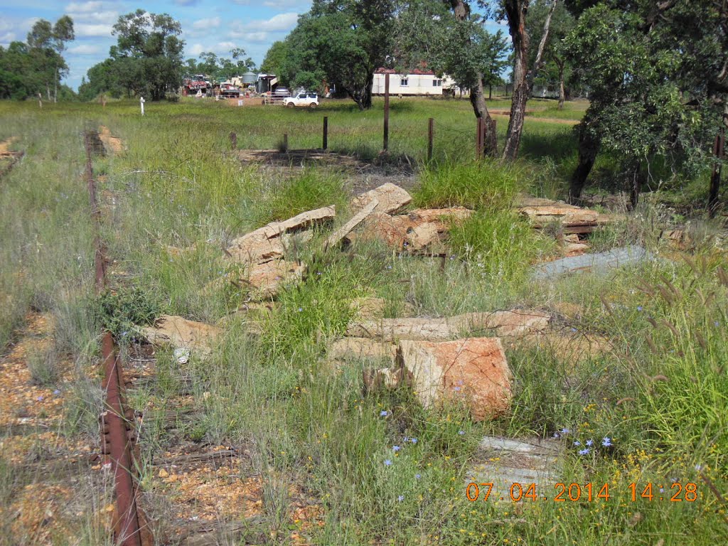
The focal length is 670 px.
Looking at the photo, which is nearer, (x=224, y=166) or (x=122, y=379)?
(x=122, y=379)

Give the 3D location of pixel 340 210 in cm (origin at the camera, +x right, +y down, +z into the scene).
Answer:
(-32, -85, 905)

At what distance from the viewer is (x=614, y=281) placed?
20.7 feet

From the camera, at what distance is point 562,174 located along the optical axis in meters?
18.4

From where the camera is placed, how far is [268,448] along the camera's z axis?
3672mm

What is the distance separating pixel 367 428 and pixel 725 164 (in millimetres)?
9951

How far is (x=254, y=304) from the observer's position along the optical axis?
587 centimetres

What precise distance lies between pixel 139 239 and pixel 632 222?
20.1 ft

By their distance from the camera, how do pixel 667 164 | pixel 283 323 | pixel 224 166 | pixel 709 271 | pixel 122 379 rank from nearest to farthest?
1. pixel 122 379
2. pixel 283 323
3. pixel 709 271
4. pixel 224 166
5. pixel 667 164

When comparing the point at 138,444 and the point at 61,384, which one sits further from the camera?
the point at 61,384

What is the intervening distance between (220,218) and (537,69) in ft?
31.2

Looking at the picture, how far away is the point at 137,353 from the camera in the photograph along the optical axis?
5.09 meters

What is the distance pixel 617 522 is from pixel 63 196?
9.01m

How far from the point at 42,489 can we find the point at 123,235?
198 inches

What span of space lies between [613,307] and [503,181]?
13.8 ft

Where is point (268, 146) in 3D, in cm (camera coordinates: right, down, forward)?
(-323, -427, 2250)

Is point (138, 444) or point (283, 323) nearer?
point (138, 444)

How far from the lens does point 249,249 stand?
7.03 meters

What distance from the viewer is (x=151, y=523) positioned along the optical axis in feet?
9.82

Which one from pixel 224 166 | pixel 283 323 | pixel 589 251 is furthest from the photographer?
pixel 224 166

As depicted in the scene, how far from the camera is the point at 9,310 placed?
550cm

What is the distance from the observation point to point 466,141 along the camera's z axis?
13.9 meters

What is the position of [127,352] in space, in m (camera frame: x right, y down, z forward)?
(-1.81, 0.61, 5.10)
